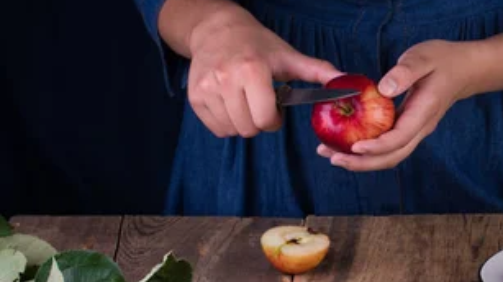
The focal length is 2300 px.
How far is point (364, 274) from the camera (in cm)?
208.7
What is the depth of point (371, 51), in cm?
238.1
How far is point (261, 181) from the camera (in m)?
2.459
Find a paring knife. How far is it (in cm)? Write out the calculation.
Pixel: (312, 95)
Opposite edges: (277, 97), (361, 92)
Apparent span = sqrt((361 - 277)^2 + (97 - 92)^2) = 84 px
Physical span: about 7.7 cm
Distance from the camera = focal length * physical span / apparent span = 2300 * 7.7 / 84 = 210.8 cm
